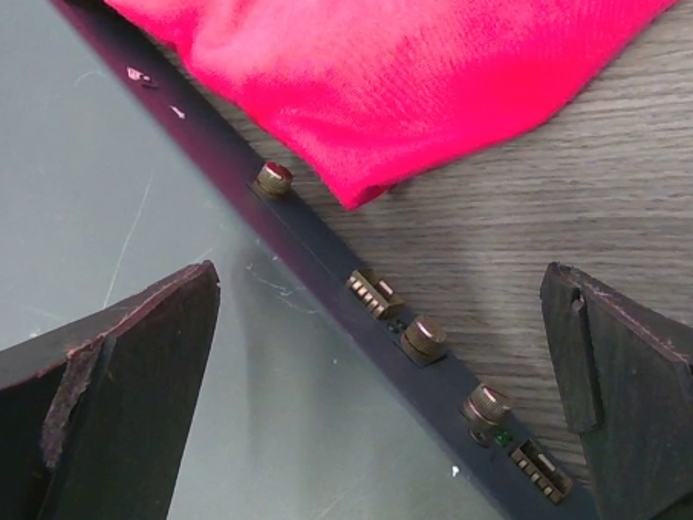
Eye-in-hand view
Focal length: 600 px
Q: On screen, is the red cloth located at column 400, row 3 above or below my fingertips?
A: above
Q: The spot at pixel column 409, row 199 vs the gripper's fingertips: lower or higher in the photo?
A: higher
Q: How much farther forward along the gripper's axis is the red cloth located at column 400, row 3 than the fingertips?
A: approximately 2.8 in
